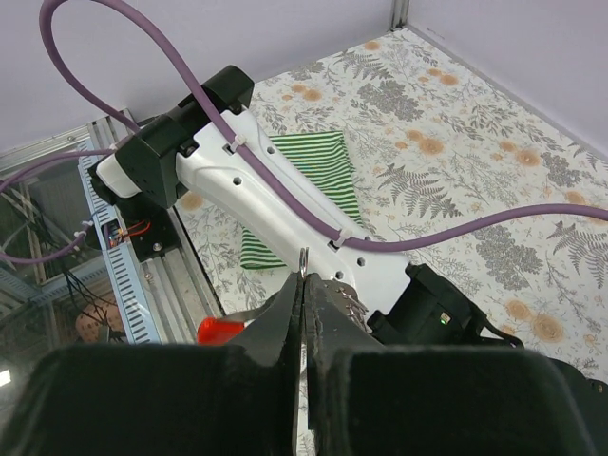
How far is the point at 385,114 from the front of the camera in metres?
0.757

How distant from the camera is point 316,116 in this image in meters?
0.763

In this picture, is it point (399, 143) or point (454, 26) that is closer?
point (399, 143)

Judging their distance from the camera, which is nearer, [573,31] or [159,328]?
[159,328]

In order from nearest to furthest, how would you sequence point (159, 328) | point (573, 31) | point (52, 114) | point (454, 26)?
1. point (159, 328)
2. point (573, 31)
3. point (52, 114)
4. point (454, 26)

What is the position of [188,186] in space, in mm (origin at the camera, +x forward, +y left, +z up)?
(267, 86, 33)

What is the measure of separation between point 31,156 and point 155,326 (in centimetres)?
48.7

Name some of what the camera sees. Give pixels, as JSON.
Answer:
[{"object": "keyring", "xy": [302, 257]}]

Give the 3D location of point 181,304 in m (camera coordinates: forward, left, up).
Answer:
(0.543, 0.184, -0.106)

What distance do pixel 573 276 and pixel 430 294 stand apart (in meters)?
0.409

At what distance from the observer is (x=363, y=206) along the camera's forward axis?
24.72 inches

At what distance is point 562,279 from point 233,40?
2.556ft

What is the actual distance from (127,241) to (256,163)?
0.454m

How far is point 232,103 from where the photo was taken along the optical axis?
0.846 ft

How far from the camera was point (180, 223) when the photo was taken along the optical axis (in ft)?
2.052

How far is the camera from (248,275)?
56.4 cm

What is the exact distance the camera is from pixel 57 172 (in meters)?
0.756

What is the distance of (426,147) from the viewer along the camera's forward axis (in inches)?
27.51
